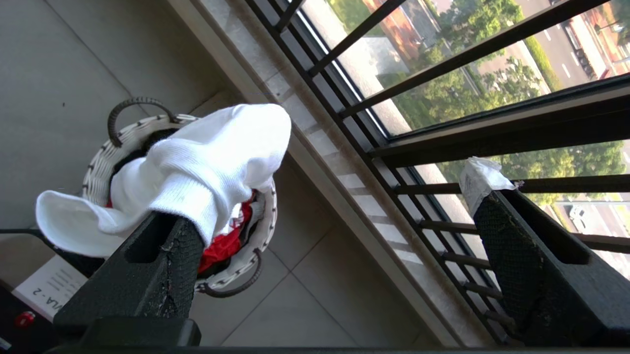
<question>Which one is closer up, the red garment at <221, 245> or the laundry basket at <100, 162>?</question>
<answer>Comparing the red garment at <221, 245> and the laundry basket at <100, 162>, the smaller distance from the camera belongs to the laundry basket.</answer>
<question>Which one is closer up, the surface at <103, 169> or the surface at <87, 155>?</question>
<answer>Comparing the surface at <103, 169> and the surface at <87, 155>, the smaller distance from the camera belongs to the surface at <103, 169>.</answer>
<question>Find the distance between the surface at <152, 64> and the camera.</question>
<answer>The distance between the camera and the surface at <152, 64> comes out to 79.4 centimetres.</answer>
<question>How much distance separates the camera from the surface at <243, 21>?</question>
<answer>The range from the camera to the surface at <243, 21> is 63.8 centimetres.</answer>
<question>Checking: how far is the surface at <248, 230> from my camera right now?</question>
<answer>The camera is separated from the surface at <248, 230> by 69.3 centimetres.</answer>
